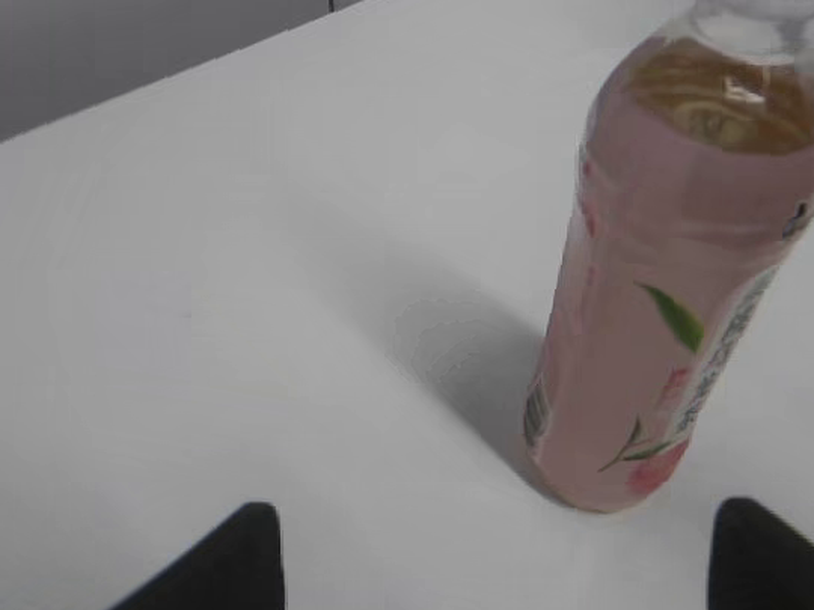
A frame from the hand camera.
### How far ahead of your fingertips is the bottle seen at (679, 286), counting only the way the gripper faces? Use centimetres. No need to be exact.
Estimated 9 centimetres.

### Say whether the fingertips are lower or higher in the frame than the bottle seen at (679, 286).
In the frame, the fingertips appear lower than the bottle seen at (679, 286).

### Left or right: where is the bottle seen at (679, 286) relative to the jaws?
The bottle seen at (679, 286)? right.

